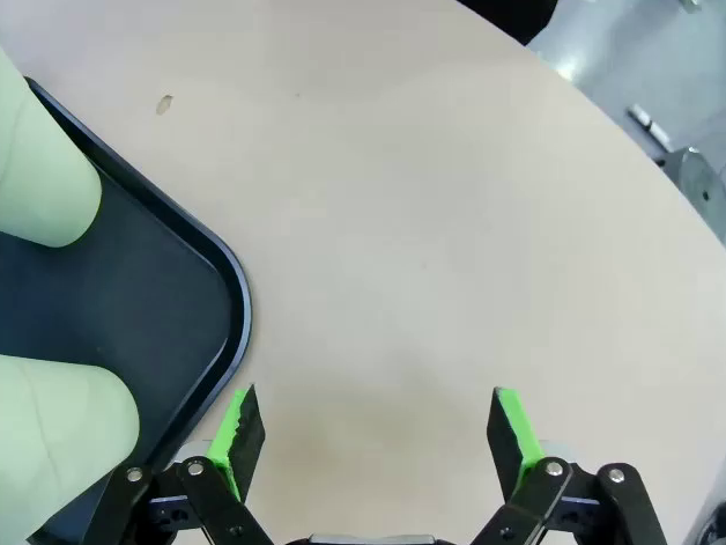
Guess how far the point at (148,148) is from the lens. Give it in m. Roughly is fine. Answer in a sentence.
From where the picture was taken, the point at (148,148) is about 0.26 meters away.
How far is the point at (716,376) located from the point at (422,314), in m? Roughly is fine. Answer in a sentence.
The estimated distance from the point at (422,314) to the point at (716,376) is 0.31 meters.
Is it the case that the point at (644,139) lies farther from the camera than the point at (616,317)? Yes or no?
Yes.
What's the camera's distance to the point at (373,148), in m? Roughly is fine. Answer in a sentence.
The point at (373,148) has a depth from the camera of 0.28 meters.
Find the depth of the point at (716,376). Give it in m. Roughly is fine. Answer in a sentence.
In this image, the depth of the point at (716,376) is roughly 0.29 meters.
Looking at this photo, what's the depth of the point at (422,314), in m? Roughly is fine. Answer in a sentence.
The point at (422,314) is at a depth of 0.26 meters.
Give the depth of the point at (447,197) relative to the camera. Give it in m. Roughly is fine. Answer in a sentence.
The estimated depth of the point at (447,197) from the camera is 0.28 meters.
